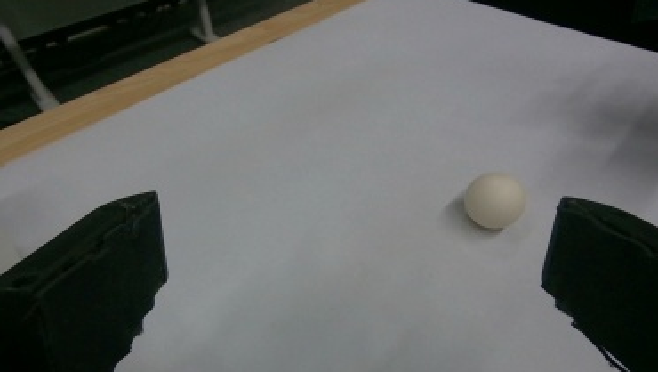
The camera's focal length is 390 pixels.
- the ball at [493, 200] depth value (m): 0.263
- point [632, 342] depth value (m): 0.067
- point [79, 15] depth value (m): 1.460
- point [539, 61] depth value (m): 0.457
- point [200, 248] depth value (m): 0.272
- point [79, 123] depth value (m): 0.399
